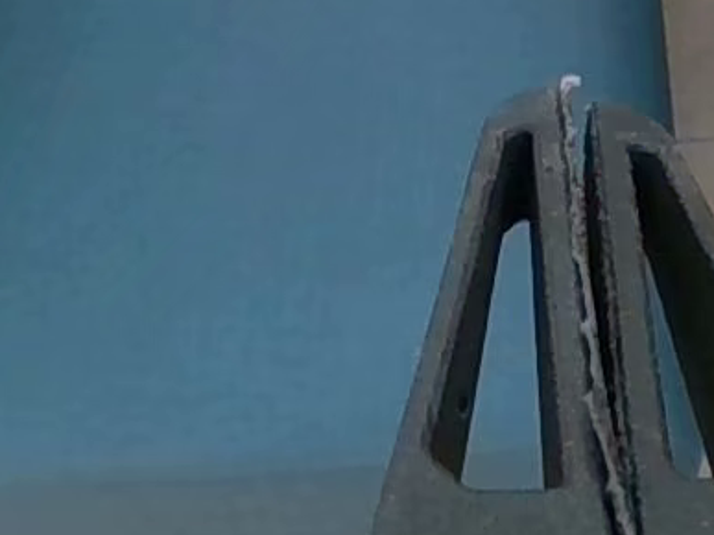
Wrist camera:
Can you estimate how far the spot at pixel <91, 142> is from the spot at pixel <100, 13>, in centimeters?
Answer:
12.2
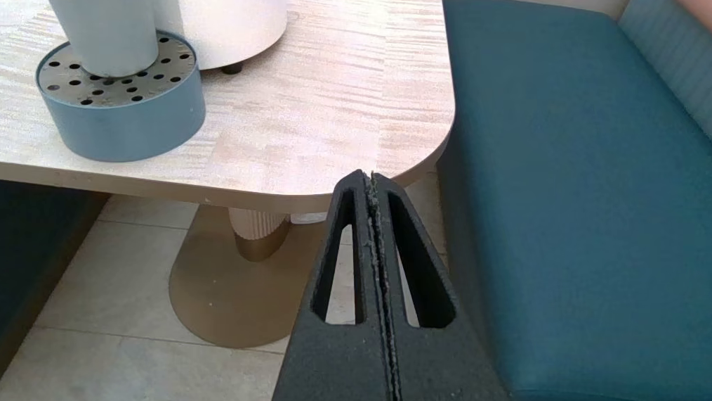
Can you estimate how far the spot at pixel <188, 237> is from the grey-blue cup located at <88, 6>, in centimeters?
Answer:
92.1
